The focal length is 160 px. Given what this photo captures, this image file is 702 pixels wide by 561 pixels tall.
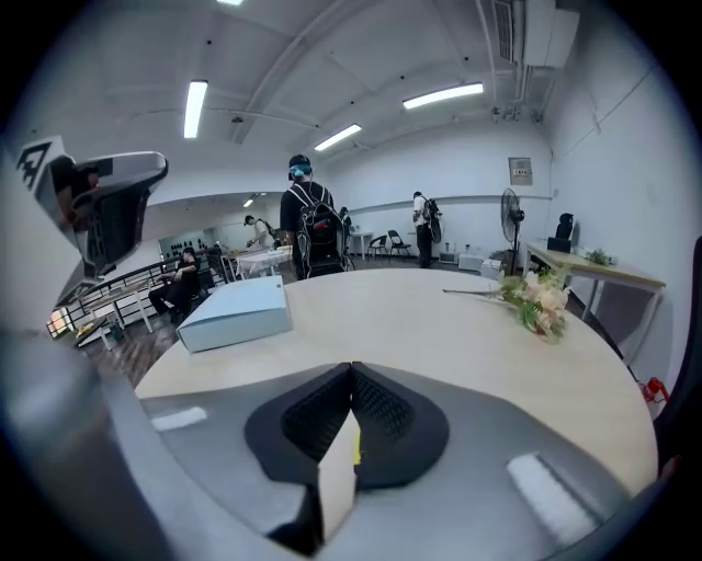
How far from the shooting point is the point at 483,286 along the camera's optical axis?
44.1 centimetres

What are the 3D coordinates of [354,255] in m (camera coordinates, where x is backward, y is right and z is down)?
(-5.702, 0.170, -0.844)

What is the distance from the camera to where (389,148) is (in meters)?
3.608

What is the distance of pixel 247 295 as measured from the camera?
396 mm

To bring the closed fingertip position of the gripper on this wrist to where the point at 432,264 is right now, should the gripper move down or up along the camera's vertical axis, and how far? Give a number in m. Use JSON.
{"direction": "up", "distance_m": 0.427}

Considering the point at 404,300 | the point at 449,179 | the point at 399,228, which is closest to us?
the point at 404,300

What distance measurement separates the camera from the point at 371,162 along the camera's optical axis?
4094 millimetres

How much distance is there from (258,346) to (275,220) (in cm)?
694.4

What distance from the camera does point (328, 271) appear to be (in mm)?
1183

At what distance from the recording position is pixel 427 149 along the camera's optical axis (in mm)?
3096

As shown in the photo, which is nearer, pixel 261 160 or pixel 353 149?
pixel 261 160

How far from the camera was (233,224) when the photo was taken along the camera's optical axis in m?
5.905

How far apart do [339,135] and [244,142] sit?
2368 millimetres

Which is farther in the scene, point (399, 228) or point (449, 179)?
point (399, 228)

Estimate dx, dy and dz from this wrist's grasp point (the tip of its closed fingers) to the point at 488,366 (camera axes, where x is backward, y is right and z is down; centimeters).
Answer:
(-7.9, 21.2, 7.5)

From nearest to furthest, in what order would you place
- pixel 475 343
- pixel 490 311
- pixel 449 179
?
pixel 475 343 → pixel 490 311 → pixel 449 179

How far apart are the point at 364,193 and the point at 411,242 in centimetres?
205.1

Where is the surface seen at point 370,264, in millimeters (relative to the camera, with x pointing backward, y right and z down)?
(-4431, 547, -418)

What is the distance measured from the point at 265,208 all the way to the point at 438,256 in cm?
672.4

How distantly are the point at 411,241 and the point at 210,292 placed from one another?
16.802 feet

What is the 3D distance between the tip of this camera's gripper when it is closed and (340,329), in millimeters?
236

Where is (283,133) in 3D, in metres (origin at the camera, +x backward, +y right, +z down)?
(-3.041, -1.598, -3.547)

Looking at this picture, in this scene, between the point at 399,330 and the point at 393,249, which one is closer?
the point at 399,330

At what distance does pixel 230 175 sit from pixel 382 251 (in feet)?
14.912

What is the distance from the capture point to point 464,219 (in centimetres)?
329.9

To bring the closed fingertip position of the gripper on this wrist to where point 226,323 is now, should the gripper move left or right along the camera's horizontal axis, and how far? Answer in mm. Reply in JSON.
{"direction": "left", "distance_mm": 239}

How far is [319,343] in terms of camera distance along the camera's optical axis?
0.971 feet
